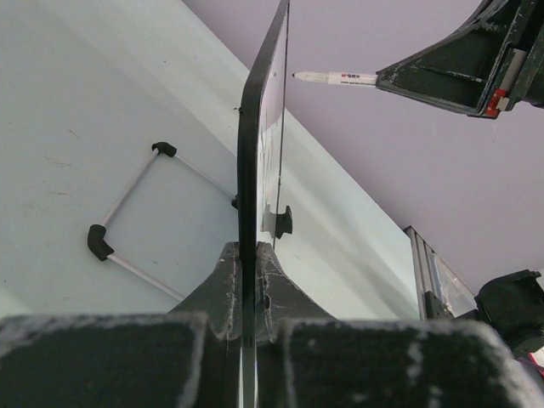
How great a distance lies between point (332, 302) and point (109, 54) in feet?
1.237

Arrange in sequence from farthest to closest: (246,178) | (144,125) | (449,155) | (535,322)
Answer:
(449,155) > (535,322) > (144,125) > (246,178)

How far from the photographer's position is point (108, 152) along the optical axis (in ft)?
1.015

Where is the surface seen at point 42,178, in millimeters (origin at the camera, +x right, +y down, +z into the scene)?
(-161, -18, 248)

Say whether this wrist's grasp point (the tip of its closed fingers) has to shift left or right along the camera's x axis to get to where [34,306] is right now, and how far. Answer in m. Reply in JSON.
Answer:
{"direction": "left", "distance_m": 0.125}

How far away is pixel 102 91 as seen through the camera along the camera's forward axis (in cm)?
35.4

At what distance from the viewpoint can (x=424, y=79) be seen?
0.297 meters

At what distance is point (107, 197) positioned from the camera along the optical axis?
0.917 feet

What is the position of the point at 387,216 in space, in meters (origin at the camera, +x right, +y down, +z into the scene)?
(0.233, 0.025, 0.754)

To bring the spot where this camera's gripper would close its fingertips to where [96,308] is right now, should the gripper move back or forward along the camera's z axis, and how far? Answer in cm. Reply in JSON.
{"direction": "forward", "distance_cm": 7.3}

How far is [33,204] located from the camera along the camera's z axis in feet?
0.763

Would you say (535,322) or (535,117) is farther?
(535,117)

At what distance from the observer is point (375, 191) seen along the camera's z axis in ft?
2.599

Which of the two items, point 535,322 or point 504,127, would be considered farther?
point 504,127

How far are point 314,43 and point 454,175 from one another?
37.8 centimetres

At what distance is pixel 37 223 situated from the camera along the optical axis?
0.227m

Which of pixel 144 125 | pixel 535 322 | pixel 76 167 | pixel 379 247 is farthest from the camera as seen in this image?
pixel 379 247

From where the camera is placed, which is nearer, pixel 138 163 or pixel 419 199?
pixel 138 163

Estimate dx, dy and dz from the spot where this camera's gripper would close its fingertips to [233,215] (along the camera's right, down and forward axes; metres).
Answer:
(-0.033, -0.007, 0.233)

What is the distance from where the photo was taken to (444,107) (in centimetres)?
30.3

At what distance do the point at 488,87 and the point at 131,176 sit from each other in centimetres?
29.5

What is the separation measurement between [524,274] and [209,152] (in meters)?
0.440

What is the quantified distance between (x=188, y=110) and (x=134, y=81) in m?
0.071

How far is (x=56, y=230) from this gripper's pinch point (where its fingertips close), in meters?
0.158

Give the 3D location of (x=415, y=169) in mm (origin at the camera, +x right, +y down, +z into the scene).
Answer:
(289, -70, 753)

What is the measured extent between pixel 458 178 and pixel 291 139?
0.355 m

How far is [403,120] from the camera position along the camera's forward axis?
0.718 metres
